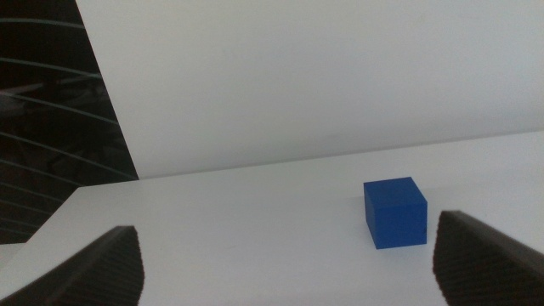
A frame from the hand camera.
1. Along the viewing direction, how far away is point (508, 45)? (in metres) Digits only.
0.56
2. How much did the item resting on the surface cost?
The photo can't show what it cost, so I can't tell.
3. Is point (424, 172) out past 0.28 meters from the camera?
yep
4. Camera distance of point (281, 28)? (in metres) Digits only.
0.56
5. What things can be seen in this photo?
A blue cube, a white surface, a pale wall or panel behind it, a dark striped area at the left, and two dark gripper fingers are in view.
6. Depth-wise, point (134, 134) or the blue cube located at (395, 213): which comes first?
blue cube located at (395, 213)
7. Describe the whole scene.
A blue cube sits on a plain white surface, to the right of the middle, with a pale wall or panel behind it. A dark area with lighter slanting lines fills the left edge, and two blurry dark gripper fingers reach in from the lower corners.
